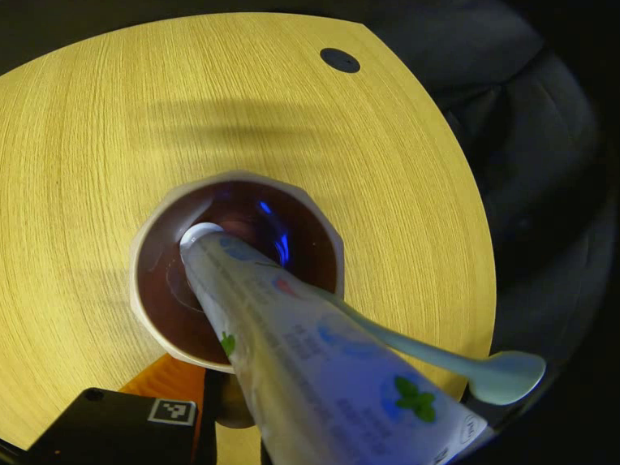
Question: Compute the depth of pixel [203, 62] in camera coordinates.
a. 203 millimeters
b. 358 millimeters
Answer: a

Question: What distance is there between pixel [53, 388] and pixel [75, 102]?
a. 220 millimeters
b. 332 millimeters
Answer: b

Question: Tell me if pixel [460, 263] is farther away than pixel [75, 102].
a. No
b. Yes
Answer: b

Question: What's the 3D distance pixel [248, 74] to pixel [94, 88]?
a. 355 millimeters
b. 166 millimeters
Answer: b

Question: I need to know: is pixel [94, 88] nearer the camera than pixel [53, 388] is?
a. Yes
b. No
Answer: b

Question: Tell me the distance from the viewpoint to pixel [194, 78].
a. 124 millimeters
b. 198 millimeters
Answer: b

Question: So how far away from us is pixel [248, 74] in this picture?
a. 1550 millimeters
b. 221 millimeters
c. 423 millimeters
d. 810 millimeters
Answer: b

